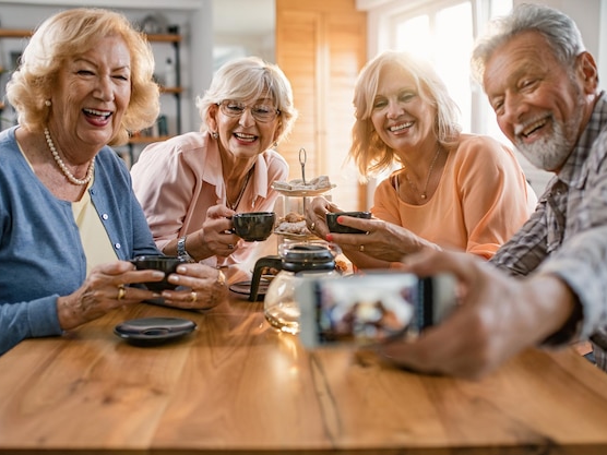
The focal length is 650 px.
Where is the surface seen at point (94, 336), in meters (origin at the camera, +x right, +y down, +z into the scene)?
(-0.42, 0.22, 1.32)

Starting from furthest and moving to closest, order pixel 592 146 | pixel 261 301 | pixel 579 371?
pixel 261 301 → pixel 592 146 → pixel 579 371

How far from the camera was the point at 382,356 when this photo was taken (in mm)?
1153

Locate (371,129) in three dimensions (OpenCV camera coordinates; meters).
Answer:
(0.27, -0.38, 2.54)

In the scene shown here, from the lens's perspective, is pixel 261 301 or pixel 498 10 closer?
pixel 261 301

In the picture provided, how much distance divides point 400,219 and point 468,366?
1.73 m

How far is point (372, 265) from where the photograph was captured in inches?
80.5

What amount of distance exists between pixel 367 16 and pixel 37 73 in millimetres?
4986

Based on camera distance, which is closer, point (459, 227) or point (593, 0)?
point (459, 227)

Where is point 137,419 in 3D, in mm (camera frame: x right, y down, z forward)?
(-226, 261, 892)

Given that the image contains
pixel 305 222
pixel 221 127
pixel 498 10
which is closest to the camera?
pixel 305 222

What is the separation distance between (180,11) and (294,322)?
612 centimetres

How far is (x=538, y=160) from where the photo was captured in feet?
4.66

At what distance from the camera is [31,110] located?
1.72 meters

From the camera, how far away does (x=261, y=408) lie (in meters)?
0.93

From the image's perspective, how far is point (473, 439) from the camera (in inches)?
32.2

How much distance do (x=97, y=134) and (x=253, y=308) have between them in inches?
25.7

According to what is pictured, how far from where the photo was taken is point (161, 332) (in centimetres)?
128

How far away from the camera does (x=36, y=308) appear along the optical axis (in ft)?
4.34

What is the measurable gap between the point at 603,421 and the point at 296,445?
1.34ft

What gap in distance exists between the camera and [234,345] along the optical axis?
1.25 metres

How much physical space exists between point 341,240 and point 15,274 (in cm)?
79

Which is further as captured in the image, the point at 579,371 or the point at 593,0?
the point at 593,0
